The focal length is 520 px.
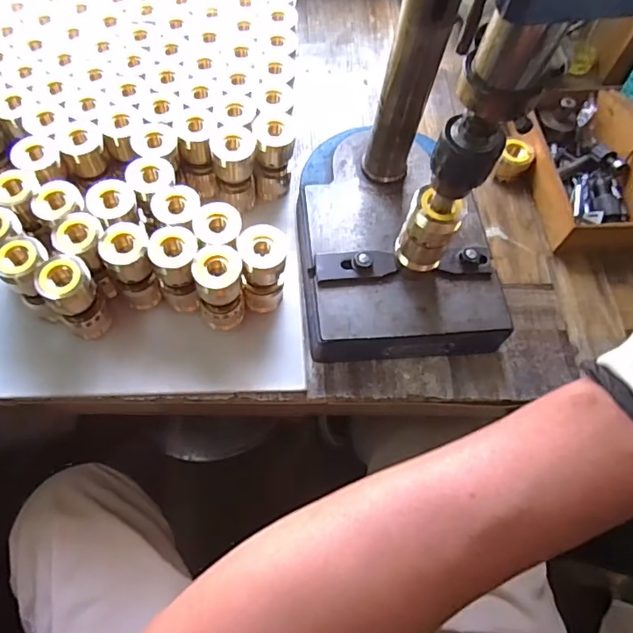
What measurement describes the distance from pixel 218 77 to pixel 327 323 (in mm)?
278

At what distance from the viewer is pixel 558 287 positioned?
55.2cm

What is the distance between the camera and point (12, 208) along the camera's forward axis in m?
0.43

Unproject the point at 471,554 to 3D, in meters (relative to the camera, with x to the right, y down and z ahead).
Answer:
(0.066, 0.102, 0.236)

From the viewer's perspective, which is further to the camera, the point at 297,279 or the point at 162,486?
the point at 162,486

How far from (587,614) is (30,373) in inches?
43.10

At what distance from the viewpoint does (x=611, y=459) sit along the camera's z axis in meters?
0.23

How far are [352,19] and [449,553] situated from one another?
70.3 cm

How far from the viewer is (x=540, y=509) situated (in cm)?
23.4

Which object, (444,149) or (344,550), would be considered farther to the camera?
(444,149)

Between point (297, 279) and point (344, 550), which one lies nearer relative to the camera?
point (344, 550)

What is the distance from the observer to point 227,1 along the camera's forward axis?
1.843 ft

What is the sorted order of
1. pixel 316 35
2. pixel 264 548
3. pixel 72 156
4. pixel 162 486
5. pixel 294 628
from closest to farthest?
1. pixel 294 628
2. pixel 264 548
3. pixel 72 156
4. pixel 316 35
5. pixel 162 486

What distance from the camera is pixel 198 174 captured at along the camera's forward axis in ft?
1.75

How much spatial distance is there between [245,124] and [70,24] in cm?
24.7

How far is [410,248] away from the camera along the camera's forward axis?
448 millimetres

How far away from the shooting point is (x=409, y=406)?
49.1cm

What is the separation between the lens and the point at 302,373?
0.48m

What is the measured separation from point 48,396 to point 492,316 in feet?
1.31

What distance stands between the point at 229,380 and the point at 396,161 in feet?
0.87

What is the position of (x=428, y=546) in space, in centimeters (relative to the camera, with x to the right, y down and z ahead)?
(4.8, 10.1, 23.8)

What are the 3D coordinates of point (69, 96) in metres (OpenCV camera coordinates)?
(-0.246, -0.219, 0.487)

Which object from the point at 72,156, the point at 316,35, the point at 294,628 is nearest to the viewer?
the point at 294,628
